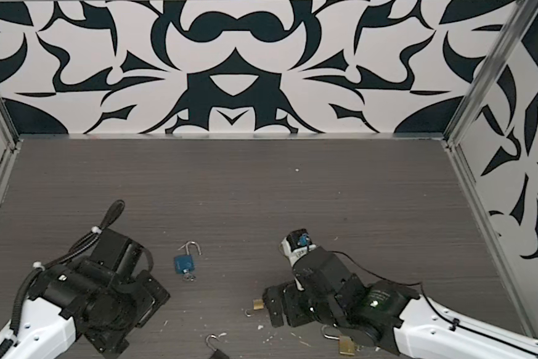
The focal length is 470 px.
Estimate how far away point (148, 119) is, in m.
1.241
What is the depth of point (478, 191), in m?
1.200
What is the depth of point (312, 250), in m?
0.674
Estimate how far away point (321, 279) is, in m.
0.640
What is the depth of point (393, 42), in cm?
108.1
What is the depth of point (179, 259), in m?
0.998
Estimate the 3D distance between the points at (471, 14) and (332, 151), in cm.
43.4
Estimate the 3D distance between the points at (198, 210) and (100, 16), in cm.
48.3
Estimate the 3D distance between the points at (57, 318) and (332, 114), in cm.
93.6
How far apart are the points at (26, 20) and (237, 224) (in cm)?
64.4
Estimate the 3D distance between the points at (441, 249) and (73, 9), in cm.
96.3
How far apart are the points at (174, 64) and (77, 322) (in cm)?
73.9
